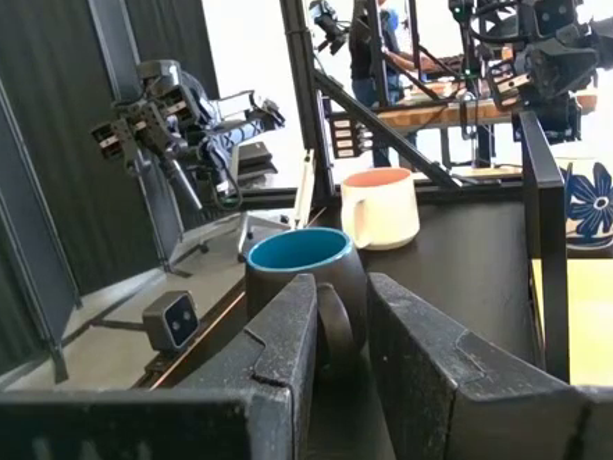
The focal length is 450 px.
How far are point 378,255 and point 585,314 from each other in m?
0.230

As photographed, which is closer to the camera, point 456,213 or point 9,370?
point 456,213

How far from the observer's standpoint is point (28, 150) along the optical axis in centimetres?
210.0

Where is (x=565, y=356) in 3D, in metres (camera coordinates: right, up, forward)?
(0.129, -0.063, 0.224)

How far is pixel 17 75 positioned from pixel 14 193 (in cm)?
54.1

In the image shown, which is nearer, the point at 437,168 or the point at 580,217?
the point at 580,217

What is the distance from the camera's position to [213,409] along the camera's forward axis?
1.38 inches

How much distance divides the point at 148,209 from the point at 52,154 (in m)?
0.538

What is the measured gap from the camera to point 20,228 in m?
1.993

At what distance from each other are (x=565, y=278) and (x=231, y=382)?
0.197 metres

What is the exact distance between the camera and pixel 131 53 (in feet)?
7.936

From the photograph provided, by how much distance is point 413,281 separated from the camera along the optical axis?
44.5 centimetres

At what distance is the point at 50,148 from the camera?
2154mm

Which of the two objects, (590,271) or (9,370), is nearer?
(590,271)

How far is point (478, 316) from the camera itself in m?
0.376

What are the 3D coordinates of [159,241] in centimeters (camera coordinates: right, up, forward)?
(-82.9, -6.1, 254.8)

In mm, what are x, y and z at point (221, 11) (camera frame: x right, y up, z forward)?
(-511, 1316, 2701)

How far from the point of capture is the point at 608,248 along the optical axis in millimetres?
441

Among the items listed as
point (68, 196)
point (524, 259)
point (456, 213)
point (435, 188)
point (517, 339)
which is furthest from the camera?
point (68, 196)

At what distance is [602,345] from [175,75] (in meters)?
0.603

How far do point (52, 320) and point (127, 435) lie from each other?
2.421m

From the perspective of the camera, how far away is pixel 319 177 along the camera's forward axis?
2.445ft

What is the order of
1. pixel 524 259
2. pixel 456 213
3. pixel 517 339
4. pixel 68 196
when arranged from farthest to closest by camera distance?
pixel 68 196 → pixel 456 213 → pixel 524 259 → pixel 517 339
